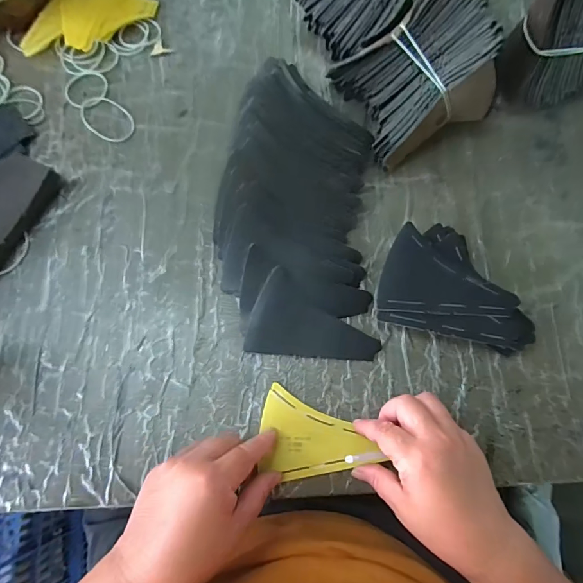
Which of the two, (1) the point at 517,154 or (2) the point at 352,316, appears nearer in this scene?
(2) the point at 352,316

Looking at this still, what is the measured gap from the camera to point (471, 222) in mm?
388

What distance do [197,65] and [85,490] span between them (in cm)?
44.8

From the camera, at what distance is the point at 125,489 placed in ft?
1.116

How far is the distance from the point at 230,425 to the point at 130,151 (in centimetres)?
30.7

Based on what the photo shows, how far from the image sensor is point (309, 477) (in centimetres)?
32.8

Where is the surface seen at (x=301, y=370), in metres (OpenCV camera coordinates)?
(0.011, 0.075, 0.360)

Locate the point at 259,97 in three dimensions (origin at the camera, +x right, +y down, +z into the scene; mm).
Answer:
(-28, -183, 392)

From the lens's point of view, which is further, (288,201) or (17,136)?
(17,136)

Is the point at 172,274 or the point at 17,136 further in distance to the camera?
the point at 17,136

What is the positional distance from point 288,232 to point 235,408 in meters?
0.174

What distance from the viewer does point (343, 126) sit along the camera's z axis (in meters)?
0.414

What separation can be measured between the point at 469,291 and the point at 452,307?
0.80 inches

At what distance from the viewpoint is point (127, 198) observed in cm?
42.8

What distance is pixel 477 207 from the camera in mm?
392

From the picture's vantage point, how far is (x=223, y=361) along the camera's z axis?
1.207ft

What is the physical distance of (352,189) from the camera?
0.400 metres

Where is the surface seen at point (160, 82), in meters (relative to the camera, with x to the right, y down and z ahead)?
(-0.140, -0.226, 0.462)

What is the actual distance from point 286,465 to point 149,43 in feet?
1.566

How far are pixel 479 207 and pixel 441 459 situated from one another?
260 millimetres

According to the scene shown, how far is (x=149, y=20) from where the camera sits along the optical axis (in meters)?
0.486
